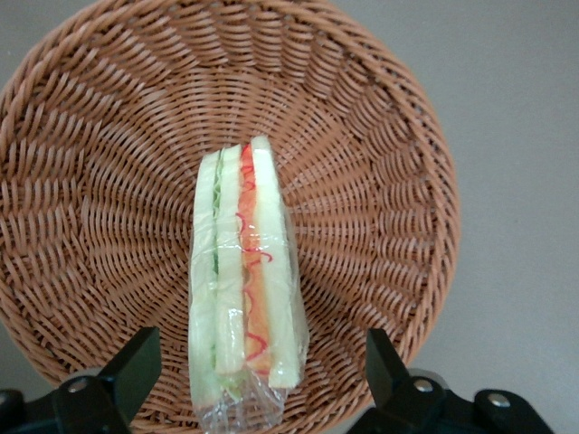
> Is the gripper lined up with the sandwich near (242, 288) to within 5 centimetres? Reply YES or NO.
YES.
